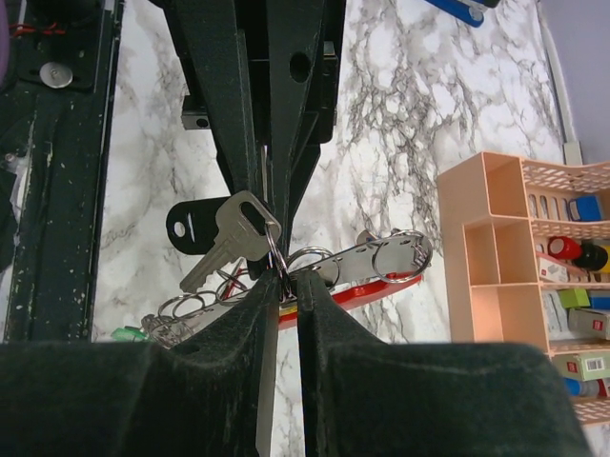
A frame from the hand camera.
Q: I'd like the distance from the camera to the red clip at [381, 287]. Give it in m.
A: 0.150 meters
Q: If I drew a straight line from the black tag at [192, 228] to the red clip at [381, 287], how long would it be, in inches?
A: 3.1 inches
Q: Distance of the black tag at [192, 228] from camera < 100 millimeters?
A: no
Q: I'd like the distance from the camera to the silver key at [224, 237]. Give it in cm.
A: 14.4 centimeters
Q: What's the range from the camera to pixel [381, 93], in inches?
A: 21.1 inches
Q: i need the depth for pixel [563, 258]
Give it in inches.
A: 22.0 inches
